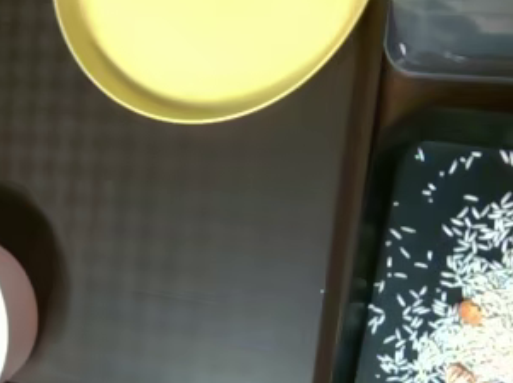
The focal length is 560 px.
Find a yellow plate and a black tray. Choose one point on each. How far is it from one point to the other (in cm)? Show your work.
Yellow plate: pixel (200, 38), depth ≈ 30.9 cm
Black tray: pixel (172, 225), depth ≈ 32.4 cm
Difference across the image ≈ 10.5 cm
Depth difference = 32.4 − 30.9 = 1.5 cm
Distance = √(difference across the image² + depth difference²) = √(10.5² + 1.5²) = 10.6 cm
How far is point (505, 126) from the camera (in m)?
0.262
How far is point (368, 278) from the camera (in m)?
0.289
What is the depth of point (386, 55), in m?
0.276
